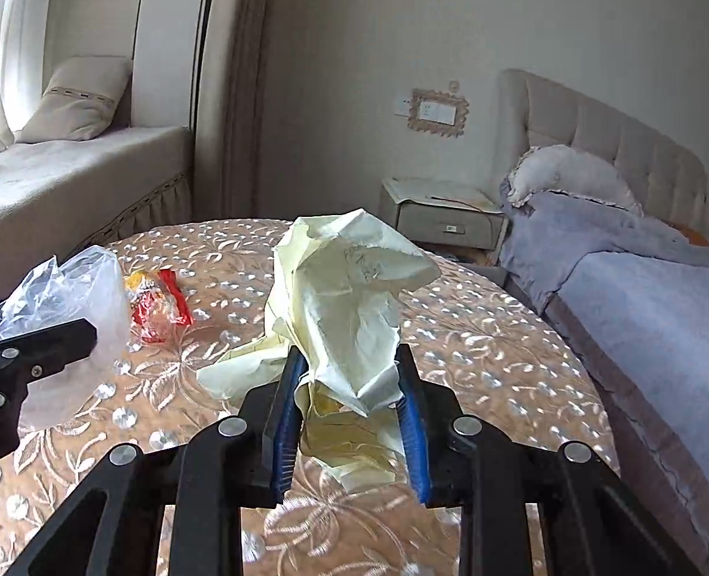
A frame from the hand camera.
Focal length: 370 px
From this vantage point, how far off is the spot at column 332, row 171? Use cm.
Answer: about 159.1 cm
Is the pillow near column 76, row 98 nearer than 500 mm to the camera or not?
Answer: no
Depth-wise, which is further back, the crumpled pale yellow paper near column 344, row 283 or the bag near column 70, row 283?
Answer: the bag
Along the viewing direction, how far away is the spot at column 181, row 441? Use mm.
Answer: about 263 mm
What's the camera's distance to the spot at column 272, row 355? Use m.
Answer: about 0.120 m
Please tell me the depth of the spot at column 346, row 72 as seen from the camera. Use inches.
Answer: about 54.1 in
